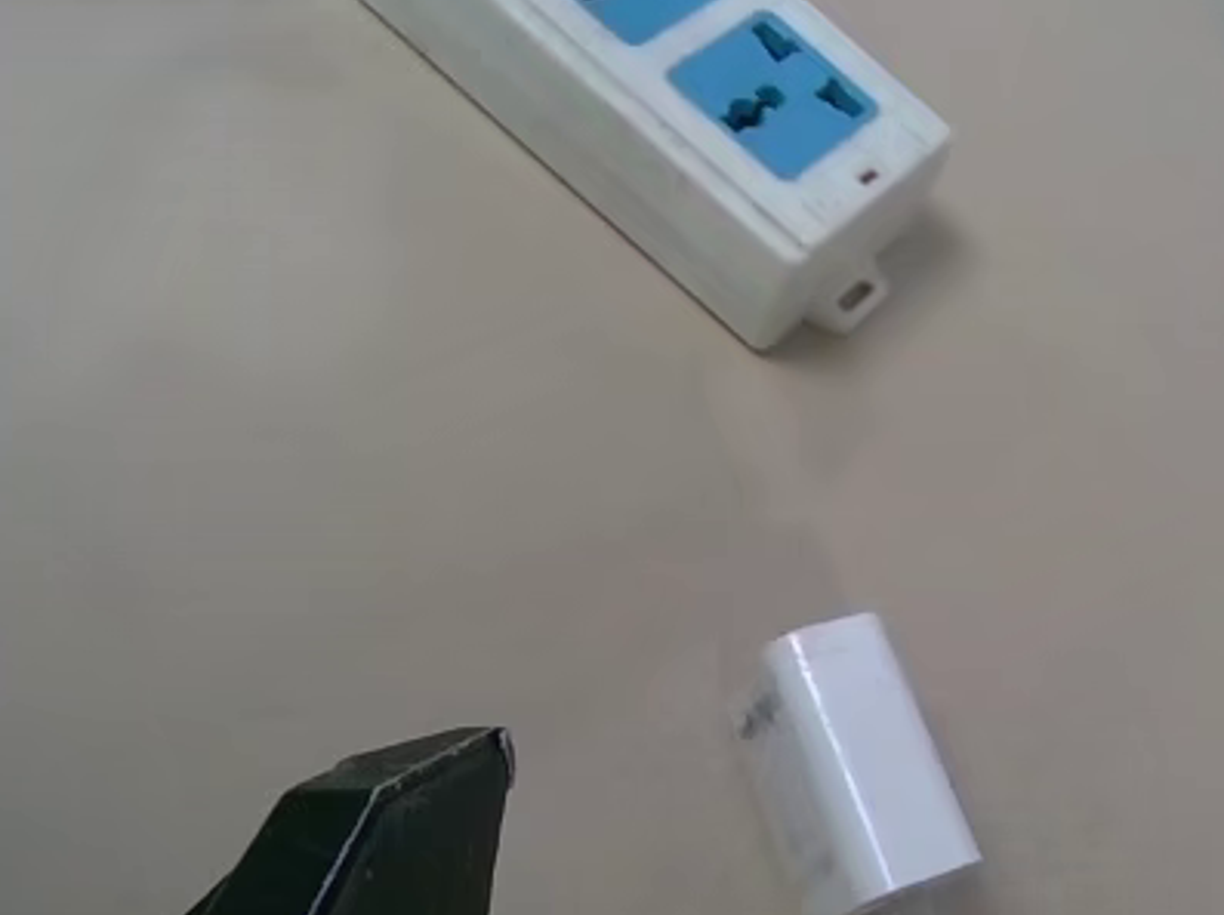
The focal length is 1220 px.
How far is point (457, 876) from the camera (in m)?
0.088
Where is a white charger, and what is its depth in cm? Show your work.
Position in the image: (858, 774)
Endpoints: (777, 842), (948, 779)
Size in the image = √((948 − 777)² + (842 − 779)²) = 182 px
True size ≈ 3.2 cm
Distance from the camera = focal length × true size ÷ size in the image = 1220 × 3.2 ÷ 182 = 21.5 cm
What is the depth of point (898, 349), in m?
0.284
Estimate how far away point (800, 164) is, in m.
0.241
